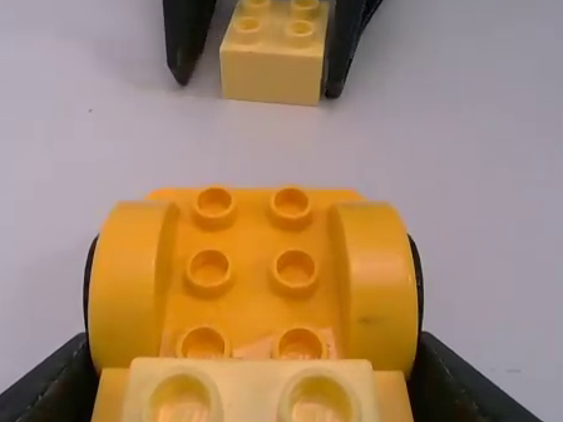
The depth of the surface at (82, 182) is 14 centimetres.
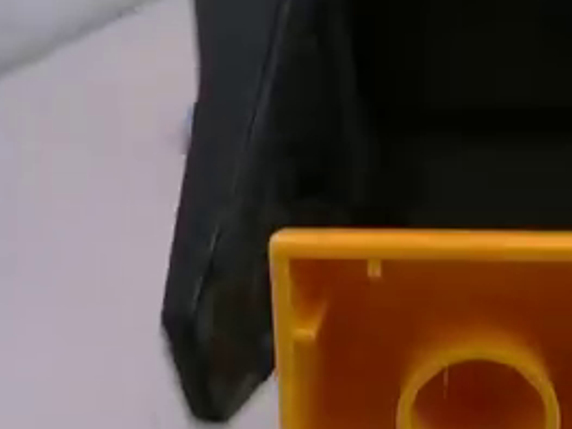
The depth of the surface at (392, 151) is 15 centimetres.
